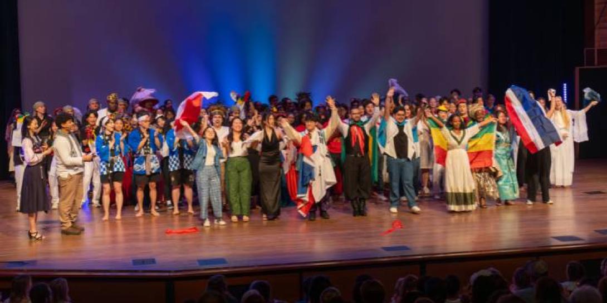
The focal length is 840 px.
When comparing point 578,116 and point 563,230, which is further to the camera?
point 578,116

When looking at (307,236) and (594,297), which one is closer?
(594,297)

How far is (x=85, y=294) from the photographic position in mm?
6801

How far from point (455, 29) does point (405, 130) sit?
6172 mm

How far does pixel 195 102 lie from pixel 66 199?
71.1 inches

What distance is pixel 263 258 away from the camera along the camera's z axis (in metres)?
7.65

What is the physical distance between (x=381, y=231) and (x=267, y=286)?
4.09m

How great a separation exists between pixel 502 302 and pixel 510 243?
413 centimetres

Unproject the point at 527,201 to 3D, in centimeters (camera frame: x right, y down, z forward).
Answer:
(284, 64, 1068)

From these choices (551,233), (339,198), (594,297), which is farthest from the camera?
(339,198)

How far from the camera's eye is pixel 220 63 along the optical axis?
48.2 feet

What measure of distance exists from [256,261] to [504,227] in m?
2.98

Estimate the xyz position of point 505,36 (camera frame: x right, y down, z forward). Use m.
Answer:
(3.73, -2.13, 15.58)

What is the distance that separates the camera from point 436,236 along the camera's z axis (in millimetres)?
8609

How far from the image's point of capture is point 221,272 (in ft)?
22.2

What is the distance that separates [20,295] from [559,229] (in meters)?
5.67

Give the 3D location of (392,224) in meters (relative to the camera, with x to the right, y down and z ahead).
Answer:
(0.99, 0.81, 9.34)

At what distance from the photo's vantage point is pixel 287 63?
14961mm

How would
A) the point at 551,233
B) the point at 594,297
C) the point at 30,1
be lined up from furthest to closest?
1. the point at 30,1
2. the point at 551,233
3. the point at 594,297

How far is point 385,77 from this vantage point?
15.3 m

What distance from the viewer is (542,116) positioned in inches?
418

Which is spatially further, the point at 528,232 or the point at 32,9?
the point at 32,9

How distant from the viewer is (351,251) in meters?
7.92
